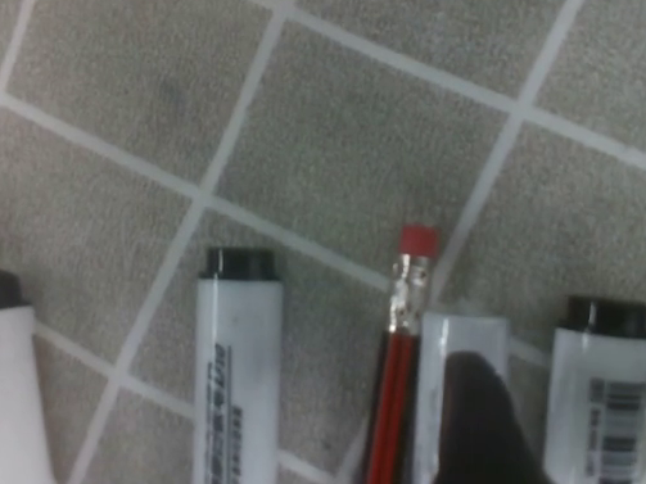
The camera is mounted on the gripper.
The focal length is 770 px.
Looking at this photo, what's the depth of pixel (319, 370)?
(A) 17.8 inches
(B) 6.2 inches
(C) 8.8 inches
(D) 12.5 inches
(B) 6.2 inches
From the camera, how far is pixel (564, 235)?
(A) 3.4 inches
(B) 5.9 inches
(B) 5.9 inches
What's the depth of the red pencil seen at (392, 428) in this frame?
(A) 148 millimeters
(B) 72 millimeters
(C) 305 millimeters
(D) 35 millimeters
(A) 148 millimeters
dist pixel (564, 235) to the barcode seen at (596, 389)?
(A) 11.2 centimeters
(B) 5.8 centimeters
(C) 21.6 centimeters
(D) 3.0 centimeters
(D) 3.0 centimeters
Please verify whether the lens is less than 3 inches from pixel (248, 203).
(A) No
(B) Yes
(A) No
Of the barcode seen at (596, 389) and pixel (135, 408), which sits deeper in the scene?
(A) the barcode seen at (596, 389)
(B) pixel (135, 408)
(B) pixel (135, 408)
